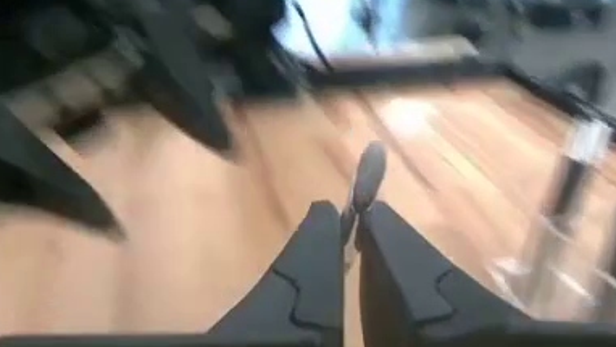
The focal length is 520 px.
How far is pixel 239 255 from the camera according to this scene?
16.63 inches

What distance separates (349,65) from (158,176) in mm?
360

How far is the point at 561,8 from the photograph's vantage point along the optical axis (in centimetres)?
390.2

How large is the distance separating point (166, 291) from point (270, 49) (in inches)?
14.92

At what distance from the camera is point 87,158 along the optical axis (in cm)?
56.0

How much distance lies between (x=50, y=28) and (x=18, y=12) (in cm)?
1.4

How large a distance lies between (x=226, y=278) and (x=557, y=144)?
1.321ft

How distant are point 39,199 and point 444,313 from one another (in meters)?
0.174

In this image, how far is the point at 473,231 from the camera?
0.449 metres

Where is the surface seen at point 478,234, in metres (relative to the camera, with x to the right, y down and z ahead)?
(0.142, 0.051, 0.446)

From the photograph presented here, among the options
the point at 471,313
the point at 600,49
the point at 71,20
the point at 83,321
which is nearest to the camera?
the point at 471,313

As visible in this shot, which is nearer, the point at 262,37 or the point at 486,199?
the point at 486,199

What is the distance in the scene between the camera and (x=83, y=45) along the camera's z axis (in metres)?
0.235

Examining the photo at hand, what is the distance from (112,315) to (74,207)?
0.204 metres

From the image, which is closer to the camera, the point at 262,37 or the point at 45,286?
the point at 45,286

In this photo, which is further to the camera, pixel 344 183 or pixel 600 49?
pixel 600 49

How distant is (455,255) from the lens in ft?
1.382

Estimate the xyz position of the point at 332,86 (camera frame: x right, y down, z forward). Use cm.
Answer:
(3.4, -12.1, 72.4)

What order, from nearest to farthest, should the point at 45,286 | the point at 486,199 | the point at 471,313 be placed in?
the point at 471,313
the point at 45,286
the point at 486,199

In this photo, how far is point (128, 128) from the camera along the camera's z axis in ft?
2.066

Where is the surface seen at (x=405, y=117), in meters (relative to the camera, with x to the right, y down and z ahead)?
(0.121, -0.071, 0.654)

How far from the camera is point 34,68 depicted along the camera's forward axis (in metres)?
0.226

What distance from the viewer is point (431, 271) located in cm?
7.6
